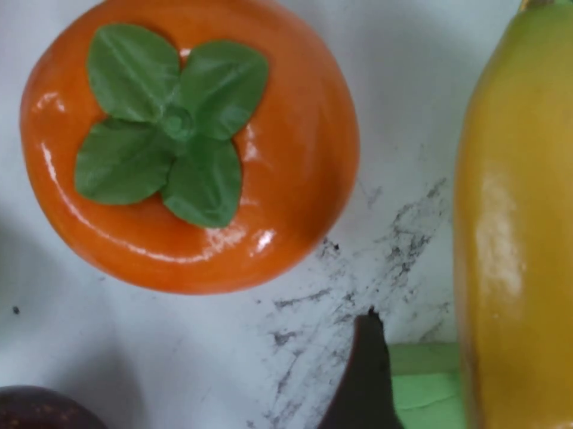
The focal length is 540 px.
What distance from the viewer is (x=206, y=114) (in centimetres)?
12.7

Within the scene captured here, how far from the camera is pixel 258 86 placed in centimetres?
12.5

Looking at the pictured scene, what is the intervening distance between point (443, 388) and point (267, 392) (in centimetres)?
6.7

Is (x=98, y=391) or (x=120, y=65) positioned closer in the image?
(x=120, y=65)

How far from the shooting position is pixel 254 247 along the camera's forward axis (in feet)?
0.43

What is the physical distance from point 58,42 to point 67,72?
11 millimetres

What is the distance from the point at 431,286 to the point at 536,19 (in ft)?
0.30

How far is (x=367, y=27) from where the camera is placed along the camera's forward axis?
0.588ft

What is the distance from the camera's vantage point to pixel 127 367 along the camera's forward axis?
0.628 ft

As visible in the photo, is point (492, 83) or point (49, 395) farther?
point (49, 395)

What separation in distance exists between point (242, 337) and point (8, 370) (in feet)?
0.29

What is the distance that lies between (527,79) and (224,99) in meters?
0.06

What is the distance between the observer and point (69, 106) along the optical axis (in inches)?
5.21

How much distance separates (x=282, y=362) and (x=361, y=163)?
7.2 centimetres

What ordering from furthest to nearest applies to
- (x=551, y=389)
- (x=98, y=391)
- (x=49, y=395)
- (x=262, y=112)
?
1. (x=98, y=391)
2. (x=49, y=395)
3. (x=262, y=112)
4. (x=551, y=389)

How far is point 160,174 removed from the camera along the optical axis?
13.0cm

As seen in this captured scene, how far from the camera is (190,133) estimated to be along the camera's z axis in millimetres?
129

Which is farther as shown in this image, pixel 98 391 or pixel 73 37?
pixel 98 391

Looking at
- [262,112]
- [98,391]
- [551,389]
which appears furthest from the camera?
[98,391]

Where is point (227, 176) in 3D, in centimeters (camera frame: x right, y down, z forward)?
(-1.4, -0.9, 12.7)

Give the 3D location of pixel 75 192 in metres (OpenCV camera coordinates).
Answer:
(-0.051, -0.005, 0.133)

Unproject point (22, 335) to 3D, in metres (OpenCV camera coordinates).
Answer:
(-0.096, 0.044, 0.200)

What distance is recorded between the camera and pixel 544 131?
0.10 m
